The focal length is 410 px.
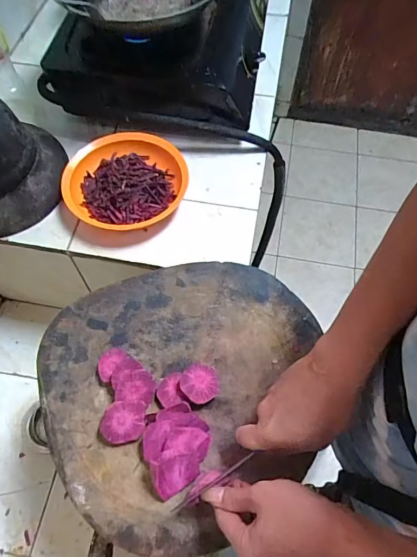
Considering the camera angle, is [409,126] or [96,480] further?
[409,126]

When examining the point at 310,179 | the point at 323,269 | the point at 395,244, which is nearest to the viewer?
the point at 395,244

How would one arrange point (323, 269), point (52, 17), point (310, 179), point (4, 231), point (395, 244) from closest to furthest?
1. point (395, 244)
2. point (4, 231)
3. point (52, 17)
4. point (323, 269)
5. point (310, 179)

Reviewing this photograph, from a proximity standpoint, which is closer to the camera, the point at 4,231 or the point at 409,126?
the point at 4,231

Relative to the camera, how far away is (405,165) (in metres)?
1.76

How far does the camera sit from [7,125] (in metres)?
0.60

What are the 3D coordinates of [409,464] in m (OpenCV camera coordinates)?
(0.177, 0.164, 0.359)

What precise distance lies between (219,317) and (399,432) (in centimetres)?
26.3

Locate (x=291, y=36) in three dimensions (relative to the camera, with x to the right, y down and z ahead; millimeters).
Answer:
(301, -878, 1477)

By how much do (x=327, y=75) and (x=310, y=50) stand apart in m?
0.14

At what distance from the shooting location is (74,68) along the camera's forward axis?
0.70m

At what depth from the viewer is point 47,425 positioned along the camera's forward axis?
0.50 m

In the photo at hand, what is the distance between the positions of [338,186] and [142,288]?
1399mm

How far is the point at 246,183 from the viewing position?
733 mm

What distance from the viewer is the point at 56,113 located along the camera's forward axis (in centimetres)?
79.1

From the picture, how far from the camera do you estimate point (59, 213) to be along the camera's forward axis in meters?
0.68

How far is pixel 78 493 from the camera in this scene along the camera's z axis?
0.46 m

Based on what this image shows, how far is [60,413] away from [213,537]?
0.739ft

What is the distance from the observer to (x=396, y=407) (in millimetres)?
363

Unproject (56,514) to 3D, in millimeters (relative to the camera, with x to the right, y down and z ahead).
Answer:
(-275, 426, 735)

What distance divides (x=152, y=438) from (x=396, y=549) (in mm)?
257

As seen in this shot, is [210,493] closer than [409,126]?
Yes

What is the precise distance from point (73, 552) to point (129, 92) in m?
0.81
